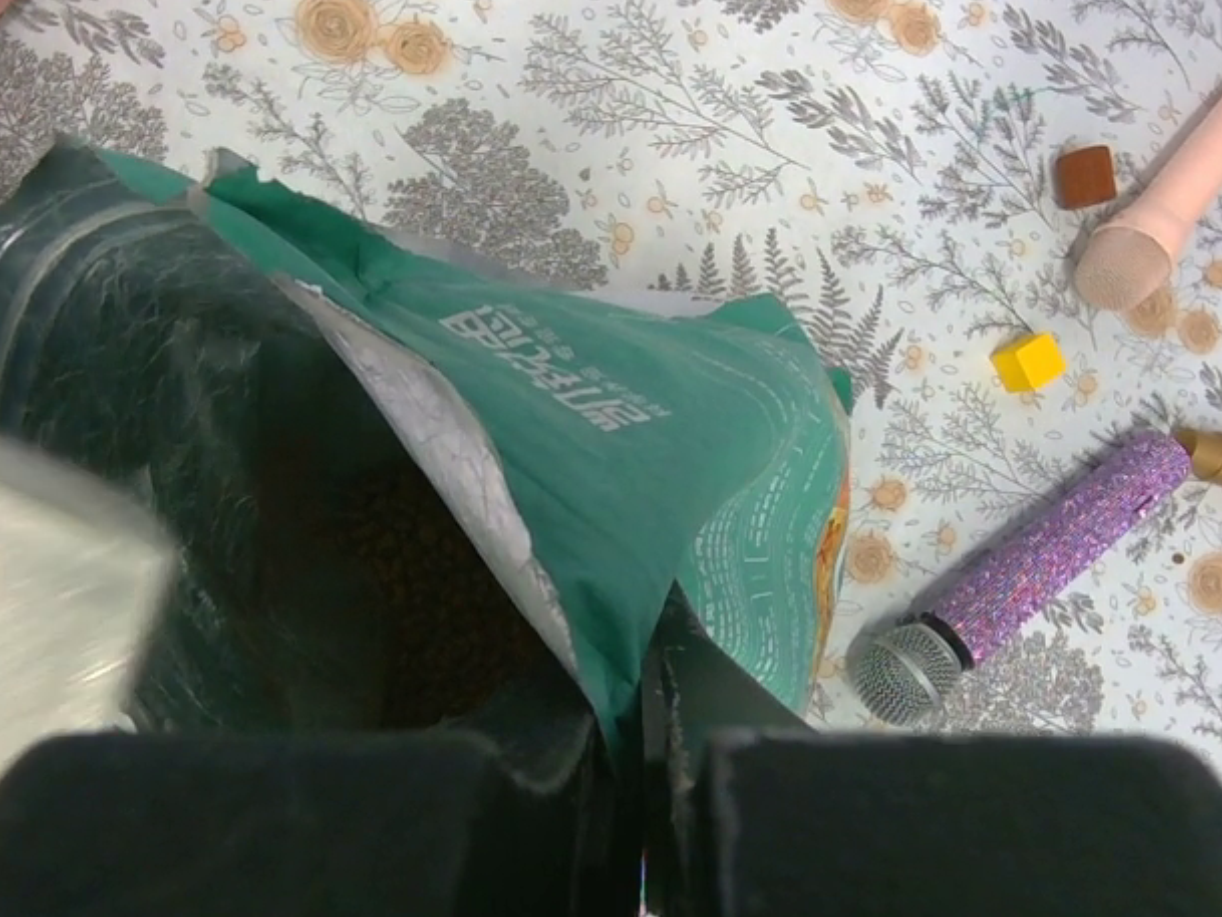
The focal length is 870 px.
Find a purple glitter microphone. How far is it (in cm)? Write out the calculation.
Pixel: (942, 639)
Opposite edges: (868, 708), (1166, 436)
Size in the image = √((1166 − 868)² + (708 − 436)²) = 403 px
Actual size ≈ 23.8 cm
Depth = focal length × actual size / size in the image = 870 × 23.8 / 403 = 51.4 cm
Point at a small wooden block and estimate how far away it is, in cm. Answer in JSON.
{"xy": [1084, 171], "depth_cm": 50.2}
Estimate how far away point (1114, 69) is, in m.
0.529
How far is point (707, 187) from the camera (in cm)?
48.0
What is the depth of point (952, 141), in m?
0.508
